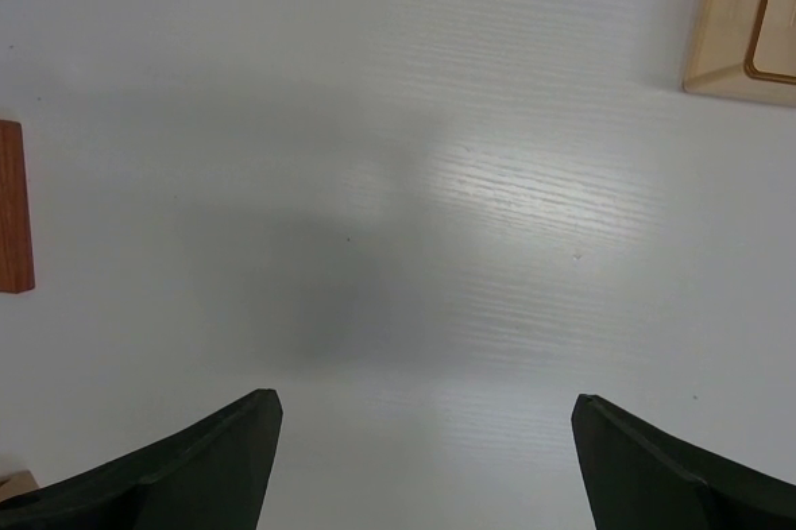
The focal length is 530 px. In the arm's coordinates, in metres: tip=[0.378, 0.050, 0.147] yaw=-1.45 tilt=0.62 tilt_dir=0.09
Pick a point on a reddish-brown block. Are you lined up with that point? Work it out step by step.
Reddish-brown block: pixel (12, 275)
Where the gripper would land if lowered vertically: (418, 299)
Gap right in the image ≈ -0.217 m
Gap up in the image ≈ 0.017 m
Image right, in the arm's axes = (cos(yaw), sin(yaw)) = (cos(-1.45), sin(-1.45)) = (0.121, -0.993)
Image up, in the arm's axes = (-sin(yaw), cos(yaw)) = (0.993, 0.121)
Move = gap right × image right + gap up × image up = -0.217 × (0.121, -0.993) + 0.017 × (0.993, 0.121) = (-0.009, 0.218) m
Goal = tip + move = (0.378, 0.050) + (-0.009, 0.218) = (0.369, 0.268) m
Length of the move = √((-0.009)² + 0.218²) = 0.218 m
Lined up (within 0.02 m)? 0.218 ≥ 0.02, so no
